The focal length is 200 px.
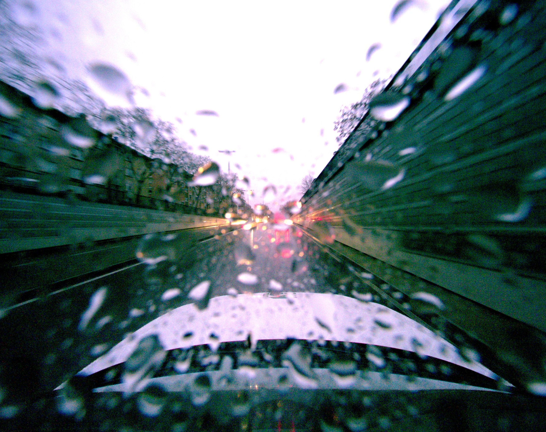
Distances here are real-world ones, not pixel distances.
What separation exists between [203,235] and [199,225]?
22.7m

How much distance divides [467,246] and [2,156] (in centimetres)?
3619

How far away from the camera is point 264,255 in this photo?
771 centimetres

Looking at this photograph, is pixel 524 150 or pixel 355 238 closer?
pixel 524 150

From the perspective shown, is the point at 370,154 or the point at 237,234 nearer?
the point at 370,154

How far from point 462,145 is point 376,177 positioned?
2.73 metres

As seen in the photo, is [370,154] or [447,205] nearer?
[447,205]

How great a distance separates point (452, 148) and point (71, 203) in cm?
1976

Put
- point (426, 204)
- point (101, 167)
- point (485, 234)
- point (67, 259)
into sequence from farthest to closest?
point (101, 167)
point (67, 259)
point (426, 204)
point (485, 234)

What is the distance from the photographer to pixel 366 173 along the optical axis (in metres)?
6.55

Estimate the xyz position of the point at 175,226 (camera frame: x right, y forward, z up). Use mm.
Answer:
(-13432, 27116, -1532)

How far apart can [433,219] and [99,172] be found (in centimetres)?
4198

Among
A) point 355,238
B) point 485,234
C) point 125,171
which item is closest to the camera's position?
point 485,234

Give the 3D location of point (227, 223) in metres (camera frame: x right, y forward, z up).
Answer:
(-13.12, 54.76, -2.20)

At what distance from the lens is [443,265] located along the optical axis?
352 cm

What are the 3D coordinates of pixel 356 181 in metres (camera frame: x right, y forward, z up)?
(2.87, 7.39, 1.17)

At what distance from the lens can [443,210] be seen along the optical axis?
11.7 feet

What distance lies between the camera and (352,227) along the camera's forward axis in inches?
327

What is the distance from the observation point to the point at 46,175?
24.5 m

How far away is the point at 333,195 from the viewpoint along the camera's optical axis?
10756 millimetres

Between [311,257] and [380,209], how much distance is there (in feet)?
9.90

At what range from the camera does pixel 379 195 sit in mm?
5749

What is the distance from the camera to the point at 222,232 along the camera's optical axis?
17179 millimetres
